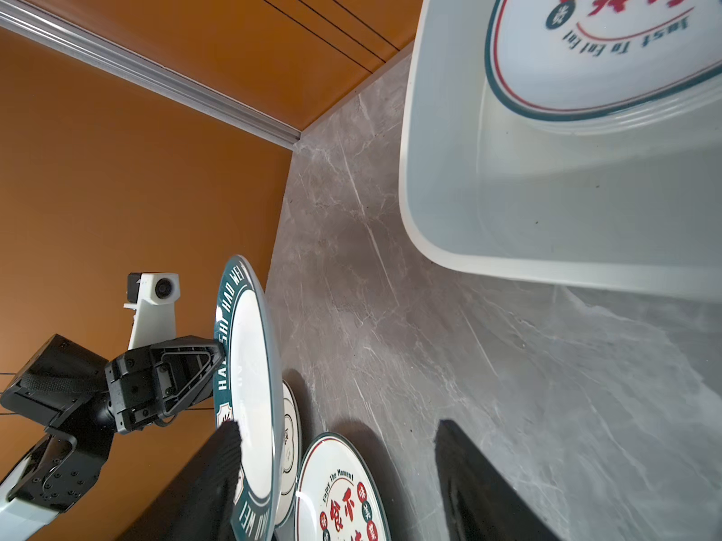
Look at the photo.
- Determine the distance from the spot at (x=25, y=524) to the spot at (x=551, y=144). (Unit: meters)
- approx. 0.595 m
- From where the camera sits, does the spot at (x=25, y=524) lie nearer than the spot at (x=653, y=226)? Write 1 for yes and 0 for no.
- 0
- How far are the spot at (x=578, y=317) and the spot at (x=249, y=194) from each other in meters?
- approx. 0.723 m
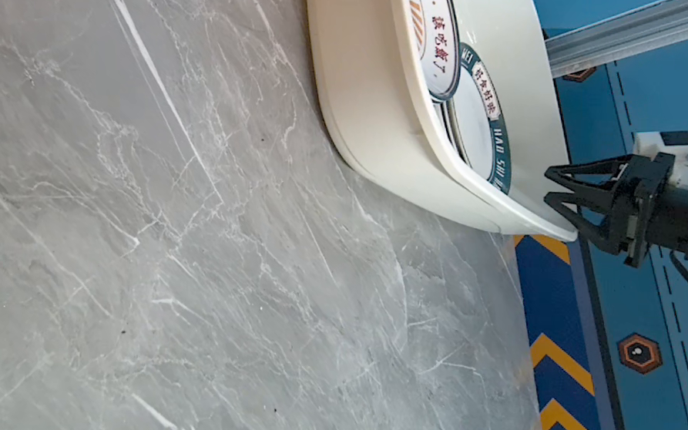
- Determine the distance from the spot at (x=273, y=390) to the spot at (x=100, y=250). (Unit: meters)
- approx. 0.143 m
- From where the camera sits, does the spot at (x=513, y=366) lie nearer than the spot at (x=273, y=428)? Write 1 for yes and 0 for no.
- 0
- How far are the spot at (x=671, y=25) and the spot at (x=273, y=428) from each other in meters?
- approx. 0.798 m
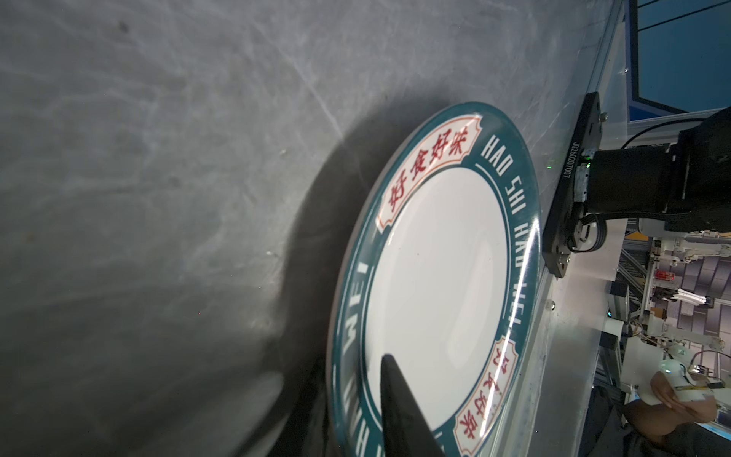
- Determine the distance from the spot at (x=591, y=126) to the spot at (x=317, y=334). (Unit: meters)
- approx. 0.376 m
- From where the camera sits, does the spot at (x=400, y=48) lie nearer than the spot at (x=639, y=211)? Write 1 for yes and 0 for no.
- 1
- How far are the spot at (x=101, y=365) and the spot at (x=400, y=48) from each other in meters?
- approx. 0.134 m
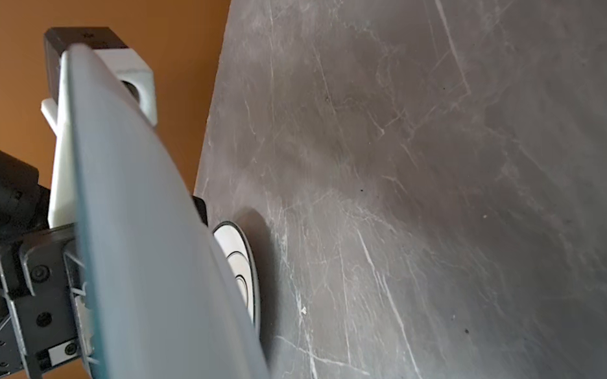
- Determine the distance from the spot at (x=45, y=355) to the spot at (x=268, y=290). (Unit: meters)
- approx. 0.240 m
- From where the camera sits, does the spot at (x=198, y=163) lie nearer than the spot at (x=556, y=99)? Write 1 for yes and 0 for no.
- 0
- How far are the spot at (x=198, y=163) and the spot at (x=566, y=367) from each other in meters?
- approx. 0.625 m
